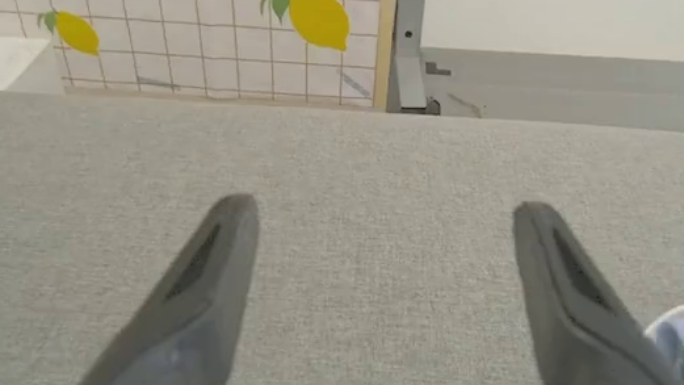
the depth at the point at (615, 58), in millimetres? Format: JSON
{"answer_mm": 1087}
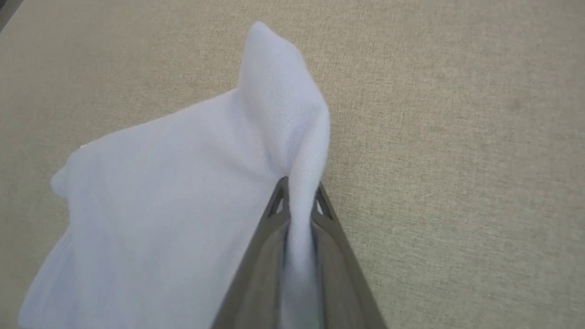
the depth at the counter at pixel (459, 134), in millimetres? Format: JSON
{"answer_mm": 154}
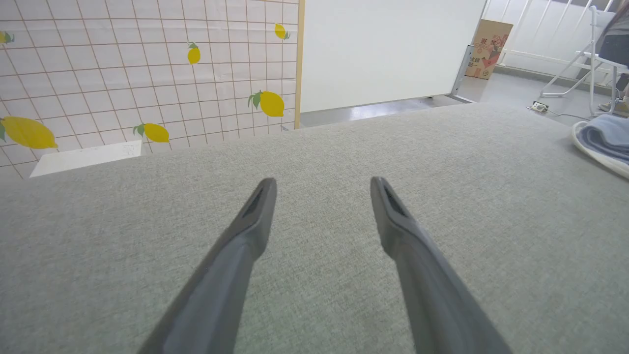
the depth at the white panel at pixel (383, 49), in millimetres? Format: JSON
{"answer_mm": 1088}
